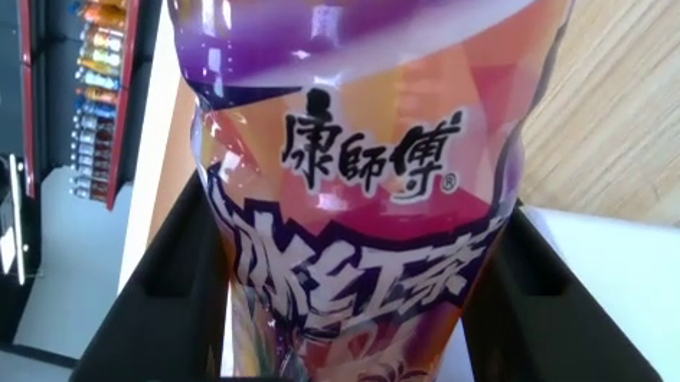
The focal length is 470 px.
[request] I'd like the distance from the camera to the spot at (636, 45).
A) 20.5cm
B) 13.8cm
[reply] A
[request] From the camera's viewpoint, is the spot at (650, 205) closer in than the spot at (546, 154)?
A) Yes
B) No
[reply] A
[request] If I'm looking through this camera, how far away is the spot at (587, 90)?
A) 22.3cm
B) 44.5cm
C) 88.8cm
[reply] A
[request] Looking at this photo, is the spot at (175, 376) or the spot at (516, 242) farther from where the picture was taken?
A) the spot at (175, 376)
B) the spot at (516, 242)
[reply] B
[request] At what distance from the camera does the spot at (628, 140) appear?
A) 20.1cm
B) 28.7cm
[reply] A
